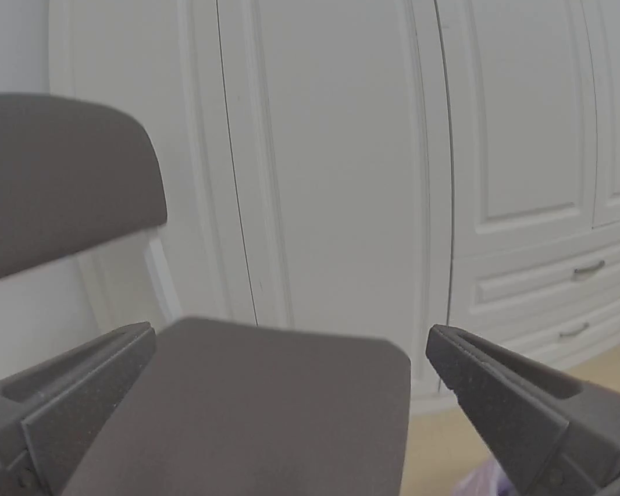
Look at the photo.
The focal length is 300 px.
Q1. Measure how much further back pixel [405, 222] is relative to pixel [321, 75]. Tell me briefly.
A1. by 10 cm

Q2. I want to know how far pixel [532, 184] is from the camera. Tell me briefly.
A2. Close to 53 cm.

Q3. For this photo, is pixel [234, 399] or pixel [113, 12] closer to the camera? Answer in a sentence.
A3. The closer one is pixel [234, 399].

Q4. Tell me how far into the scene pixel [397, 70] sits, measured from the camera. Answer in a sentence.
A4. That's 45 cm.

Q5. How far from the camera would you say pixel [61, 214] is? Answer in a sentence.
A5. Its depth is about 29 cm.

